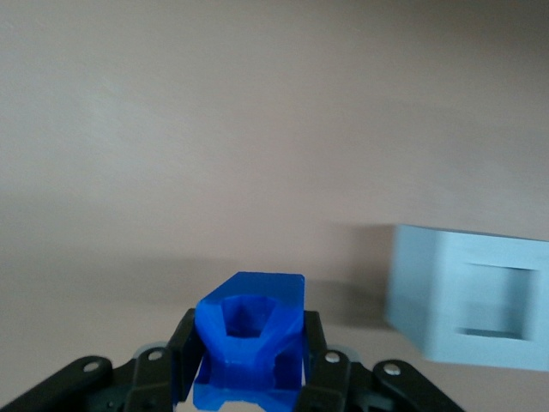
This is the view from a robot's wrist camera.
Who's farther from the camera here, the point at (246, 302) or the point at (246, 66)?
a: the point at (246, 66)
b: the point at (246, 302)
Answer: a
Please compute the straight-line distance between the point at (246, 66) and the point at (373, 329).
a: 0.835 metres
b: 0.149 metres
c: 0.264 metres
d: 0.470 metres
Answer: c
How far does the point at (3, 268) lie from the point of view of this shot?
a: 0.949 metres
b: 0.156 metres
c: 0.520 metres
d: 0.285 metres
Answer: d
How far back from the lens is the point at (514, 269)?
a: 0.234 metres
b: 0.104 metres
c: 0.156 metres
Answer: a
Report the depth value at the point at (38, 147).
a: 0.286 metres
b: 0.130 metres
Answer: a
